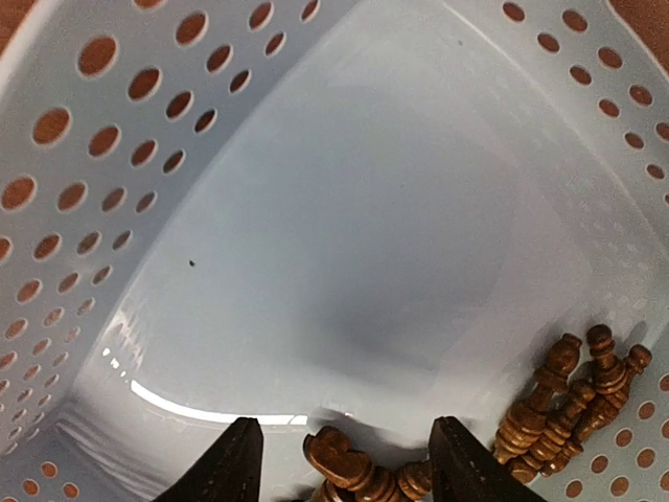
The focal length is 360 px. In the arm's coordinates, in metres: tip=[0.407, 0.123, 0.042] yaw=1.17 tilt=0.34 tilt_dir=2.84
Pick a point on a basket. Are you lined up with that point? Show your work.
Basket: pixel (298, 214)
Spot straight below the gripper: (347, 394)
Gap right in the picture ~ -0.015 m
Gap up in the picture ~ 0.064 m
Picture right, in the arm's axes = (cos(yaw), sin(yaw)) = (cos(1.17), sin(1.17)) = (0.390, 0.921)
Picture up, in the arm's axes = (-sin(yaw), cos(yaw)) = (-0.921, 0.390)
Move = gap right * picture right + gap up * picture up = -0.015 * (0.390, 0.921) + 0.064 * (-0.921, 0.390) = (-0.065, 0.011) m
Target = tip + move = (0.407, 0.123) + (-0.065, 0.011) = (0.342, 0.134) m
Distance to move = sqrt((-0.065)**2 + 0.011**2) = 0.066 m
Lined up (within 0.02 m)? 0.066 >= 0.02, so no
